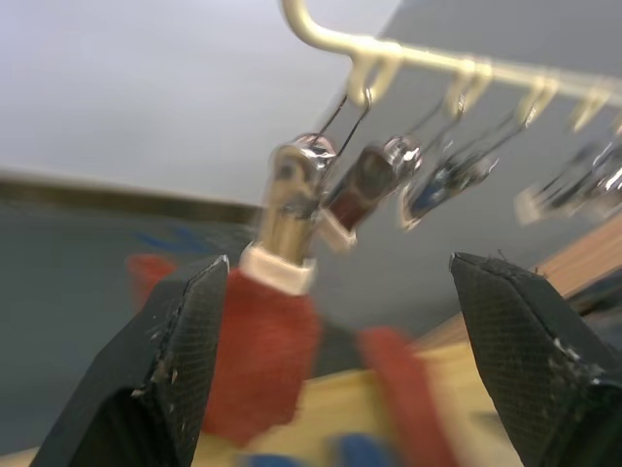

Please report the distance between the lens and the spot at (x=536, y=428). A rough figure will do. 3 in.
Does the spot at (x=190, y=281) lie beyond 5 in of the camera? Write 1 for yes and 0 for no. 0
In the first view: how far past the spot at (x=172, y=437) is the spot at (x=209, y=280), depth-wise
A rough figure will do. 1 in.
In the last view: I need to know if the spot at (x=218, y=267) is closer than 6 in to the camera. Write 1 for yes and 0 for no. 1
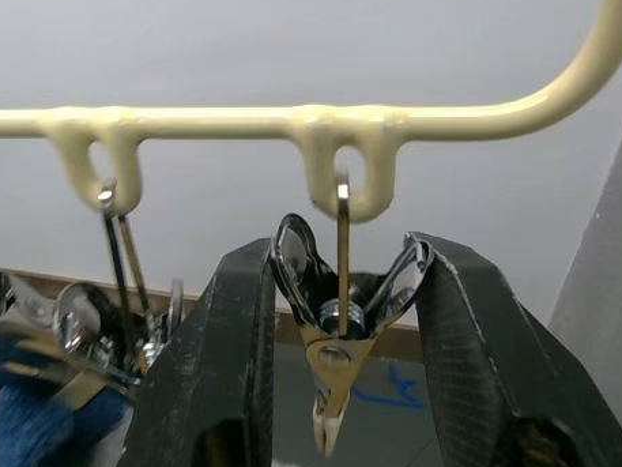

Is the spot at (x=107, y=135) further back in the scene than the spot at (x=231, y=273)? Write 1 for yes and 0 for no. 1
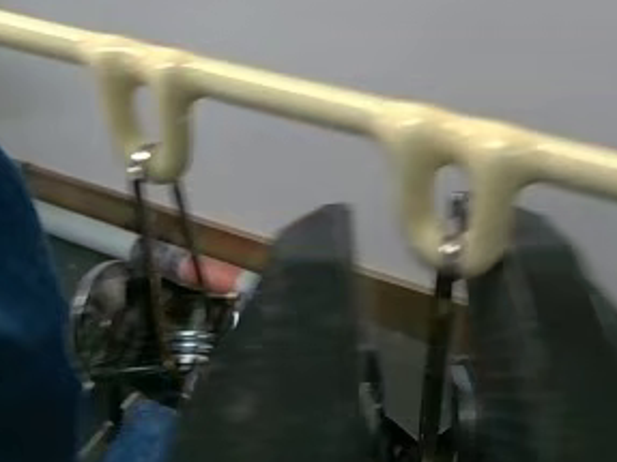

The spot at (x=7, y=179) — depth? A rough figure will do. 9 in.
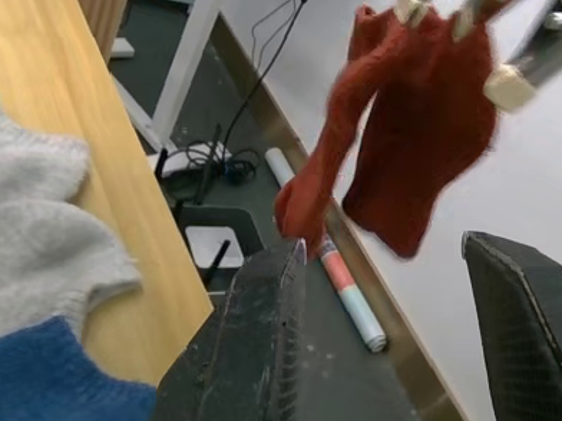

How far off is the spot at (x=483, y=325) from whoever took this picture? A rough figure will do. 4 in.
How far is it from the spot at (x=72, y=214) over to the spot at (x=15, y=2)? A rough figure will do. 9 in.
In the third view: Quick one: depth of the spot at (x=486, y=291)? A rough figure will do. 3 in.
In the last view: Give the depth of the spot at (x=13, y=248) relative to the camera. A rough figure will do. 11 in.
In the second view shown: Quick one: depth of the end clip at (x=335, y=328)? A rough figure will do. 4 in.
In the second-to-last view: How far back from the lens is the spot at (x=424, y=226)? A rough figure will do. 4 in.
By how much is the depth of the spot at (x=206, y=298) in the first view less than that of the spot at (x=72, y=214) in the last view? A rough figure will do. 9 in.
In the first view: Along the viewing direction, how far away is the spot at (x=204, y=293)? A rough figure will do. 3 in.
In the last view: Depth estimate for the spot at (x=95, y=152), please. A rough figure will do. 14 in.
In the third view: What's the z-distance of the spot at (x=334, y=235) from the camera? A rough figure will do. 3 in.
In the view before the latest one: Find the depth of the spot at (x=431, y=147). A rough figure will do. 3 in.
